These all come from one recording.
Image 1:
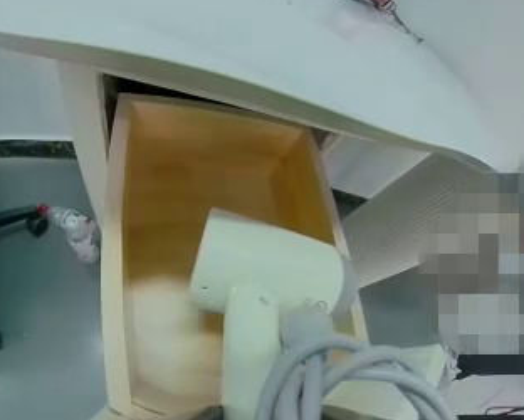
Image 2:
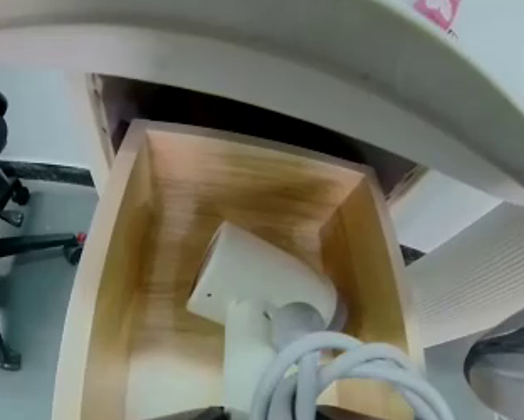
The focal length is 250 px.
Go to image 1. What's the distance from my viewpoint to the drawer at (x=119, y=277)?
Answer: 0.151 metres
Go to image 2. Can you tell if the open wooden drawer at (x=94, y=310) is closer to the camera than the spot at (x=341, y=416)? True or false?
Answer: False
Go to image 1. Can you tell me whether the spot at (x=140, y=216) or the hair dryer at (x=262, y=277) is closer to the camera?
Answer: The hair dryer at (x=262, y=277)
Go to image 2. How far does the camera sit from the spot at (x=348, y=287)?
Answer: 0.218 metres
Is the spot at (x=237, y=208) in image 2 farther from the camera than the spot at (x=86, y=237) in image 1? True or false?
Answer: False
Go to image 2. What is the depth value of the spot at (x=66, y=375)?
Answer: 0.080 metres
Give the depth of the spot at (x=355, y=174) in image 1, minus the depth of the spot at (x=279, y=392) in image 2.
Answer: 1.063 metres
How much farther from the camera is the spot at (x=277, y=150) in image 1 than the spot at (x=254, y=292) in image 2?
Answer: 0.203 metres
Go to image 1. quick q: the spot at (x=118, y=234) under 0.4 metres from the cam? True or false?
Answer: True
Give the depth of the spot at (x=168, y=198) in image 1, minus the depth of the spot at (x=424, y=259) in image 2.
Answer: -0.392 metres
